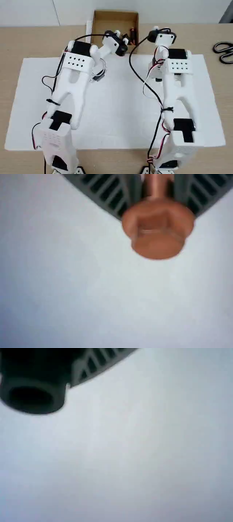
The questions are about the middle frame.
How far are the spot at pixel 97,234 and the orange bolt at 158,228 from each other in mm? ~151 mm
Estimate how far the spot at pixel 45,300 lies from the spot at pixel 47,326 in the physical scene. Give it in mm. ~49 mm
Work out how far the orange bolt at 158,228 is from the camera's viewpoint. Give it in mm. ~67 mm
